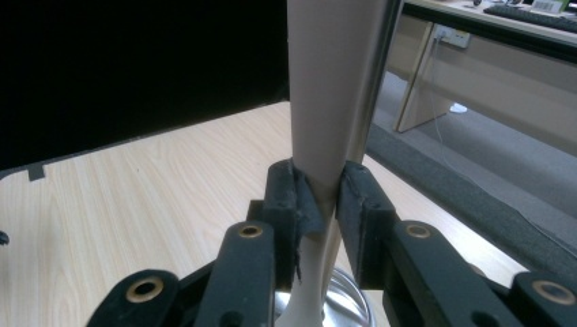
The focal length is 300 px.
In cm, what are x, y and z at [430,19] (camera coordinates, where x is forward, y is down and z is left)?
(110.0, -53.7, -53.5)

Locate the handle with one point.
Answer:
(327,102)

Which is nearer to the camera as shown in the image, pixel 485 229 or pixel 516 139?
pixel 485 229

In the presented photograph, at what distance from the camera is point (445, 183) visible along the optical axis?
65.09 inches

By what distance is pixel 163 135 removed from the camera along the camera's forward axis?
1.990ft

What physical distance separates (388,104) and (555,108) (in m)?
1.125

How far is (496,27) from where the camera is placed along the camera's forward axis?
0.937 metres

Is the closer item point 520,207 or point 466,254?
point 466,254

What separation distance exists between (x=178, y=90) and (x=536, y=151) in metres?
2.329

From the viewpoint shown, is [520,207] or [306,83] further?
[520,207]

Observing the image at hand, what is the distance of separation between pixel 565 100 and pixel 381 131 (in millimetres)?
935

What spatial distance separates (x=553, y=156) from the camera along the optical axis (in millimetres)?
1949

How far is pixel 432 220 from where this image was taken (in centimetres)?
48.4

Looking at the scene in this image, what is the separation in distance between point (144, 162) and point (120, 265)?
0.209 metres

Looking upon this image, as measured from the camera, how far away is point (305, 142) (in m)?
0.085

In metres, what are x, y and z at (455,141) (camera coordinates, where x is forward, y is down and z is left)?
(1.996, -0.151, -1.134)

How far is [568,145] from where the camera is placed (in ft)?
4.306

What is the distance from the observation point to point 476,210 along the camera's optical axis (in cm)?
151.1
